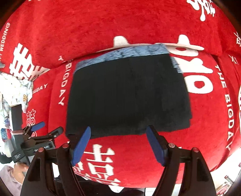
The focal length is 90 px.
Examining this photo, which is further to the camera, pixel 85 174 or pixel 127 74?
pixel 85 174

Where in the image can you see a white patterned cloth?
[16, 89]

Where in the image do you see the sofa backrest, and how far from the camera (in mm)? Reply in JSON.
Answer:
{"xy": [105, 25], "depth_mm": 194}

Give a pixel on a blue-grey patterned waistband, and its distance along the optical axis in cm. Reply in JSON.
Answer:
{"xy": [123, 55], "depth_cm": 19.1}

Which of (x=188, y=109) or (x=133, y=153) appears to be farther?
(x=133, y=153)

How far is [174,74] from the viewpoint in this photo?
162mm

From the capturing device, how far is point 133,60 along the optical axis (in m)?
0.186

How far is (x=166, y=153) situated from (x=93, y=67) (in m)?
0.213

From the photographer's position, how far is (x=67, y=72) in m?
0.345

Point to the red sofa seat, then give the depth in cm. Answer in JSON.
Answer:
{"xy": [135, 158], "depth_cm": 20.2}

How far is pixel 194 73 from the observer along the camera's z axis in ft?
0.656

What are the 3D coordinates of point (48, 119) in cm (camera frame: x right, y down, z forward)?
(-32.7, 7.9, 34.1)

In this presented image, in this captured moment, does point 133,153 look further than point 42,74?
No

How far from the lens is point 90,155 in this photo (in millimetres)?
235

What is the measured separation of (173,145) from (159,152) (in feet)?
0.052

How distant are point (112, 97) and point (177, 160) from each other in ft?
0.495

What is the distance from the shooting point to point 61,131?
18.8 cm

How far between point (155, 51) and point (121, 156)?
26.8 cm

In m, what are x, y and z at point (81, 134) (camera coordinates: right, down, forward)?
(-0.040, 0.034, 0.091)

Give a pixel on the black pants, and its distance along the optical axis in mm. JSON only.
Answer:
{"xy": [128, 96], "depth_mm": 172}

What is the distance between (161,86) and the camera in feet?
0.532

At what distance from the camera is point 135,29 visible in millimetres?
198
